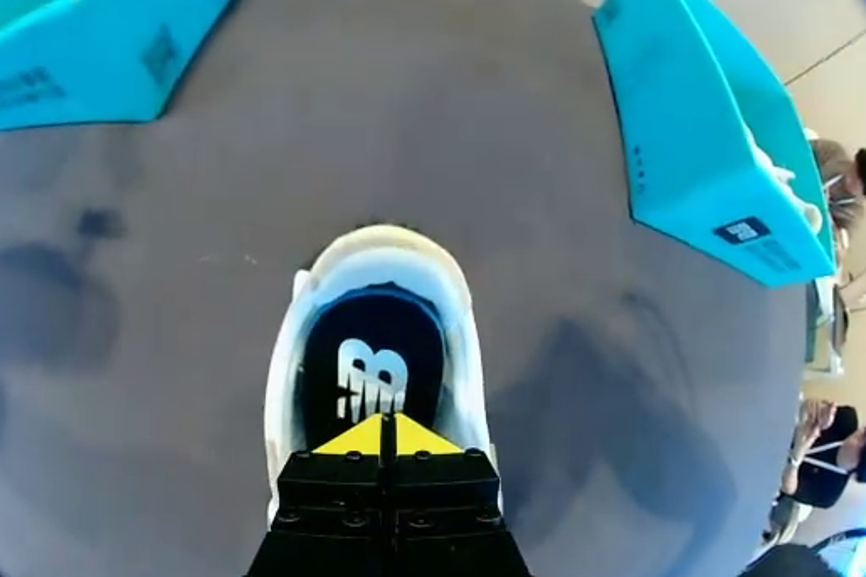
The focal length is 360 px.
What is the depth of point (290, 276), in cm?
21.5
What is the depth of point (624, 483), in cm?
22.6
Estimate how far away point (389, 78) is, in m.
0.24
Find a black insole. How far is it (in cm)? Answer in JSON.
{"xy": [384, 330], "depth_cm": 12.5}
